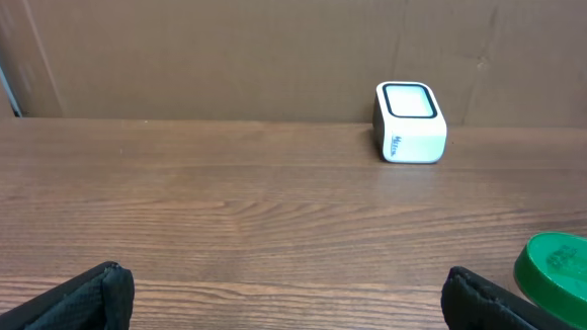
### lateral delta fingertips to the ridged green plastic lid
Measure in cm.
right 18.2

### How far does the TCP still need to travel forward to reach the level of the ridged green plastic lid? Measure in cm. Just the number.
9.2

